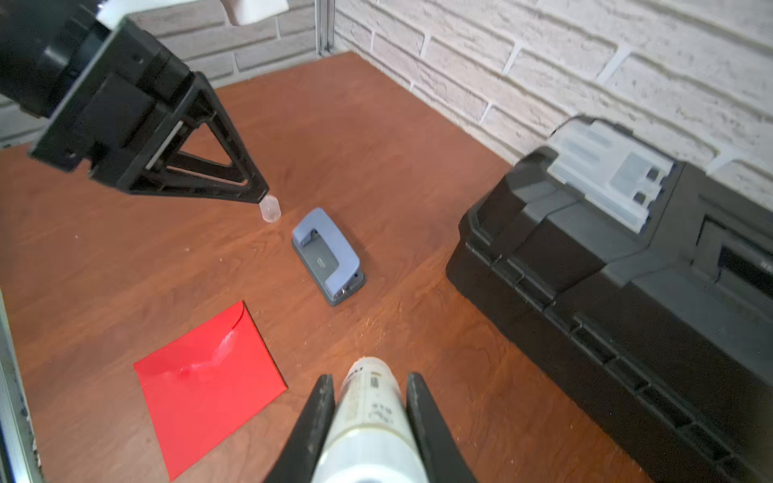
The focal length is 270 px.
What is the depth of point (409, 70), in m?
0.614
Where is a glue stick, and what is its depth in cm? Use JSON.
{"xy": [368, 450], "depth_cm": 5.2}
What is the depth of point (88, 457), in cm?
23.1
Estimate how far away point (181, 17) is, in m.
0.517
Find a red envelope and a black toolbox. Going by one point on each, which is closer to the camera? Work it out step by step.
Red envelope: at (210, 379), depth: about 26.9 cm
Black toolbox: at (632, 299), depth: about 20.3 cm
Comparison: 20.3 < 26.9
Closer: black toolbox
